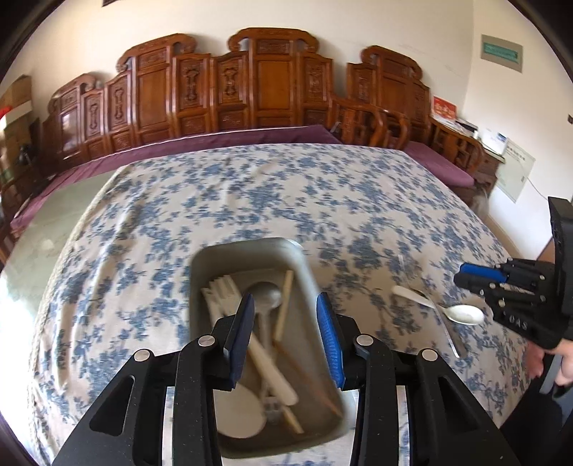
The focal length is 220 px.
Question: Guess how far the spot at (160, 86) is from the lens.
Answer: Approximately 86.1 centimetres.

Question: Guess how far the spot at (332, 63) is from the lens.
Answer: Approximately 97.0 centimetres.

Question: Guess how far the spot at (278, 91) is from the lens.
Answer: Approximately 103.2 centimetres.

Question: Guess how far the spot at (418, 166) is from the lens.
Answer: Approximately 61.0 centimetres.

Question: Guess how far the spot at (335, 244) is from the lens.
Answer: Approximately 32.5 centimetres.

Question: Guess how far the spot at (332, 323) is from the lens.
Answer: Approximately 8.6 centimetres.

